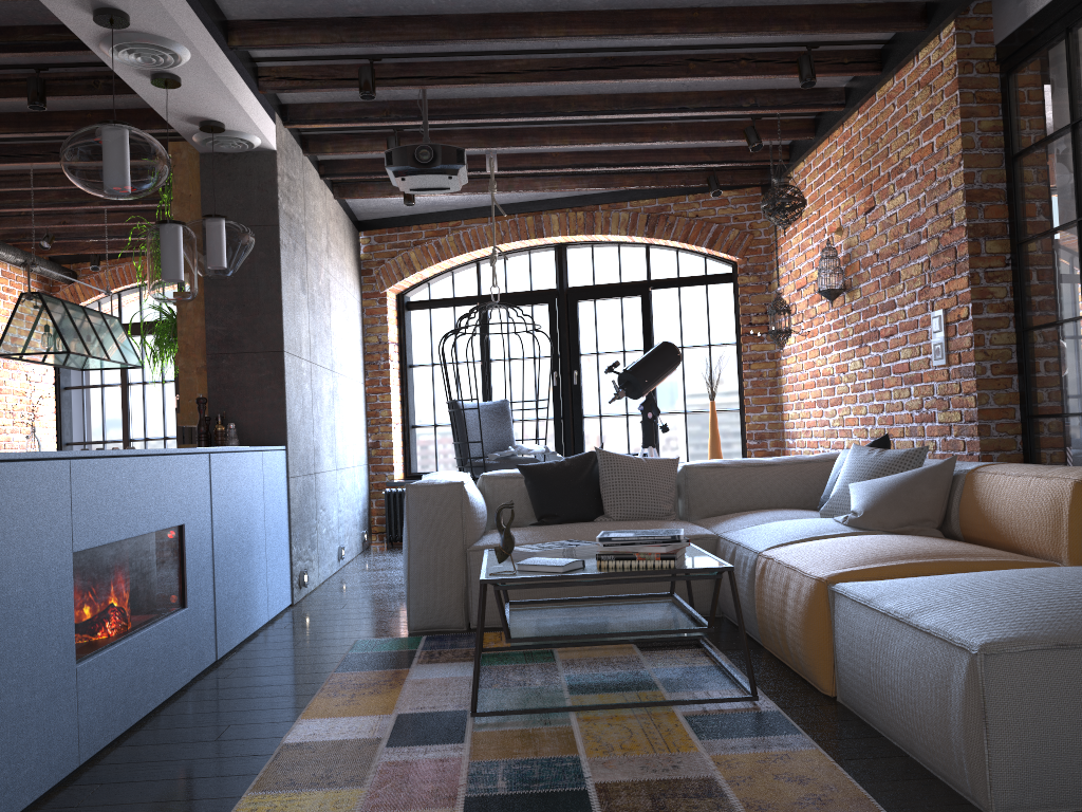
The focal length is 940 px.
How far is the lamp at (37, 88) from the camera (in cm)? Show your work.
Opposite edges: (36, 70), (37, 111)
Physical size ≈ 19.9 cm
Apparent size = √((37 − 36)² + (111 − 70)²) = 41 px
Distance = focal length × physical size ÷ apparent size = 940 × 19.9 ÷ 41 = 456.2 cm
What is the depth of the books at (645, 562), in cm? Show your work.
Opposite edges: (596, 563), (683, 560)
Physical size ≈ 27.6 cm
Apparent size = √((683 − 596)² + (563 − 560)²) = 87 px
Distance = focal length × physical size ÷ apparent size = 940 × 27.6 ÷ 87 = 298.2 cm
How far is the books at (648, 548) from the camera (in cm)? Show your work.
Opposite edges: (597, 549), (687, 546)
Physical size ≈ 28.9 cm
Apparent size = √((687 − 597)² + (549 − 546)²) = 90 px
Distance = focal length × physical size ÷ apparent size = 940 × 28.9 ÷ 90 = 301.8 cm
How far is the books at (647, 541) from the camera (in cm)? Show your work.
Opposite edges: (596, 539), (684, 537)
Physical size ≈ 27.8 cm
Apparent size = √((684 − 596)² + (539 − 537)²) = 88 px
Distance = focal length × physical size ÷ apparent size = 940 × 27.8 ÷ 88 = 297.0 cm
